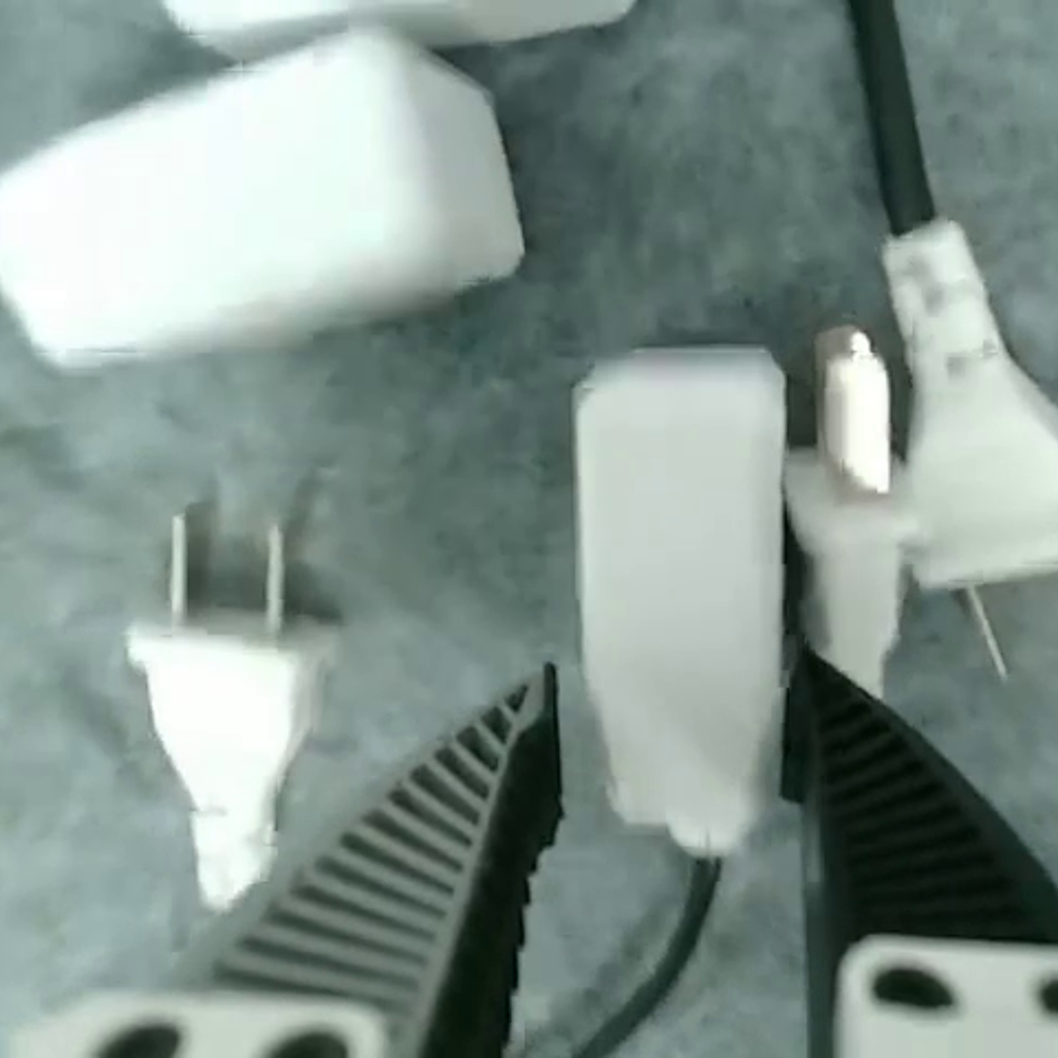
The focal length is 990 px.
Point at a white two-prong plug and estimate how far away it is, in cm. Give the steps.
Position in the image: (232, 673)
Edges: (151, 692), (304, 734)
Size in the image = sqrt((304 - 151)^2 + (734 - 692)^2) = 159 px
Physical size ≈ 2.0 cm
Distance = focal length * physical size / size in the image = 990 * 2.0 / 159 = 12.5 cm
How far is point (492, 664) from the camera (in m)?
0.137
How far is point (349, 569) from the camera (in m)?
0.135
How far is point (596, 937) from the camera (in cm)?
14.4
